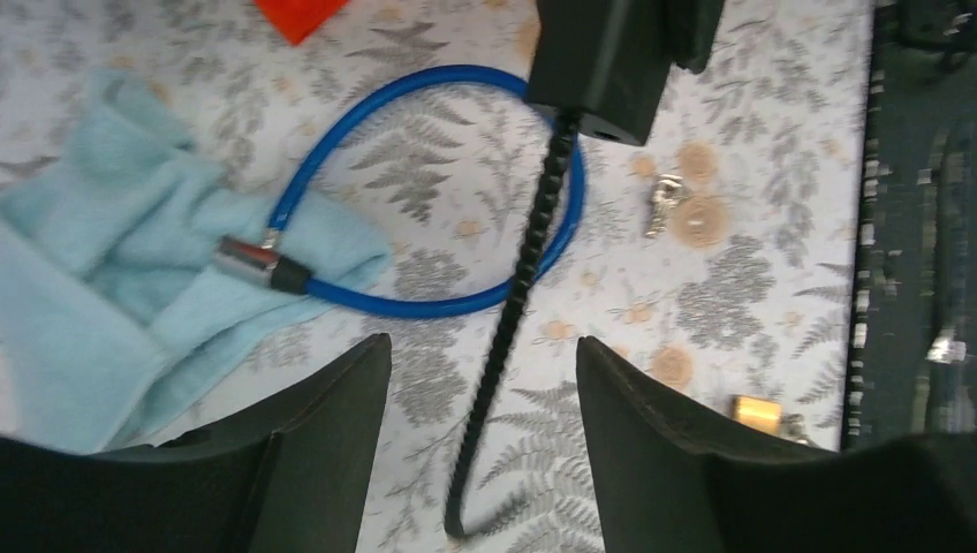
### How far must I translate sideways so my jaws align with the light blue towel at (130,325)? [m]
left by 0.218m

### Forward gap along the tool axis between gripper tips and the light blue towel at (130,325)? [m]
about 0.090m

